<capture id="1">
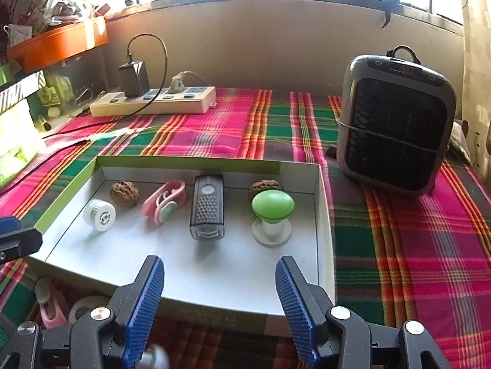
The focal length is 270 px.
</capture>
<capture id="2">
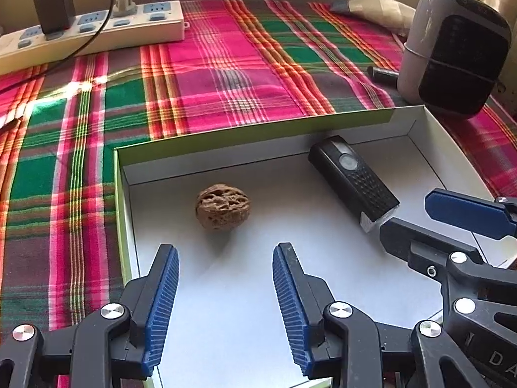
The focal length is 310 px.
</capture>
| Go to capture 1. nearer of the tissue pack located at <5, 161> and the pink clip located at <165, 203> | pink clip |
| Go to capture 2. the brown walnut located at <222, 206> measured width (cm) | 3.0 |
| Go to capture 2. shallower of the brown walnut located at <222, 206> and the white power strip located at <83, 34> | brown walnut |
